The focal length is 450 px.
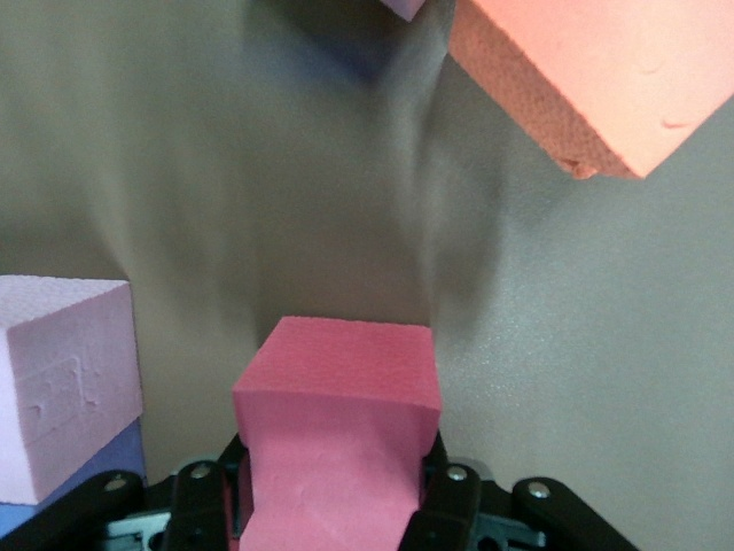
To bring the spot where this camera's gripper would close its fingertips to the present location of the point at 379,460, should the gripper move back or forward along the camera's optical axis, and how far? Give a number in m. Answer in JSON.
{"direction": "back", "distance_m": 0.041}

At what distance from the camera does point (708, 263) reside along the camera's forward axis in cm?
16.0

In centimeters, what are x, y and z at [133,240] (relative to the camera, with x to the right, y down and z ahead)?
(-9.7, -1.6, 18.1)

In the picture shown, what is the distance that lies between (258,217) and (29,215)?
0.323 feet

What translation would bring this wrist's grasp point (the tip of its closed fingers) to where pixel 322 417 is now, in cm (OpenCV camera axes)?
(-0.3, -2.5, -4.3)

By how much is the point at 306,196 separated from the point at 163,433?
12.9 cm

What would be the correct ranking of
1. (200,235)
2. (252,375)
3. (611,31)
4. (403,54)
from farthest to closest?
(200,235) → (403,54) → (252,375) → (611,31)

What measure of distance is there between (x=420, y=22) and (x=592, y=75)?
7.6 cm

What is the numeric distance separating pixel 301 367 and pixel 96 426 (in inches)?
3.87

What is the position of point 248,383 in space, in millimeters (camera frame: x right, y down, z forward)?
(-34, 29, 123)

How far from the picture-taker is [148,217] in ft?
0.583

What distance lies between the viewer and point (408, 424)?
0.391 ft

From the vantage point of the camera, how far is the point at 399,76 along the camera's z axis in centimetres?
15.5

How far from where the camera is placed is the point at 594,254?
6.44 inches

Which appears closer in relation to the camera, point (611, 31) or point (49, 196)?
point (611, 31)

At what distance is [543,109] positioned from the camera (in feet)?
0.389

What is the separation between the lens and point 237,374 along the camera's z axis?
0.629 ft

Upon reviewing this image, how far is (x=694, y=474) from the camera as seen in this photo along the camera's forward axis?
181 mm

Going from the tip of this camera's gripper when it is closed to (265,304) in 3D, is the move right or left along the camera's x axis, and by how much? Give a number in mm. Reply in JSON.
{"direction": "left", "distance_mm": 33}

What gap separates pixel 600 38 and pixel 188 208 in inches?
5.80

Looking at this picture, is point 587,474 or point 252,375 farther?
point 587,474

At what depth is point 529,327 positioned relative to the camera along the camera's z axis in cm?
17.3

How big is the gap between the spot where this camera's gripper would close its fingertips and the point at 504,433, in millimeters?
70

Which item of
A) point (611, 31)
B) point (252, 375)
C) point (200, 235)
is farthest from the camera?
point (200, 235)

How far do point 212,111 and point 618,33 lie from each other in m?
0.133

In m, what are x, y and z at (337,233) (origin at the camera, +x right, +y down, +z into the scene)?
(-0.013, -0.018, 0.172)
